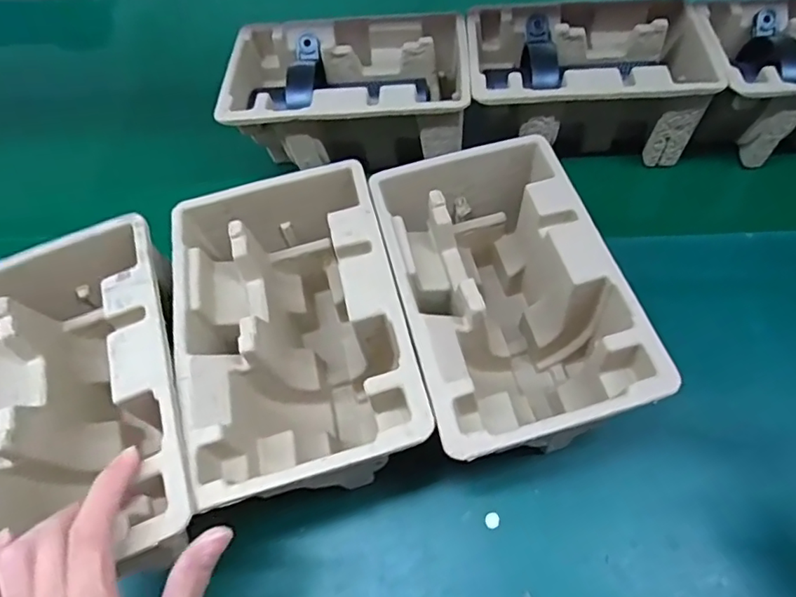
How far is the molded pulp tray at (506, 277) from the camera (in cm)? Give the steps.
Edge pixels: (483, 145), (568, 443)
Actual size ≈ 23.1 cm
Size in the image = √((568 - 483)² + (443 - 145)²) = 310 px
Focal length ≈ 540 px
Depth = focal length · actual size / size in the image = 540 · 23.1 / 310 = 40.2 cm
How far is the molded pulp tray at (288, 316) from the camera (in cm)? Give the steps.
Edge pixels: (262, 180), (324, 487)
Actual size ≈ 22.6 cm
Size in the image = √((324 - 262)² + (487 - 180)²) = 313 px
Depth = focal length · actual size / size in the image = 540 · 22.6 / 313 = 39.0 cm
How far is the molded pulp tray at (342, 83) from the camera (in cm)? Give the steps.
Edge pixels: (215, 104), (471, 91)
Actual size ≈ 25.6 cm
Size in the image = √((471 - 215)² + (104 - 91)²) = 256 px
Depth = focal length · actual size / size in the image = 540 · 25.6 / 256 = 54.0 cm
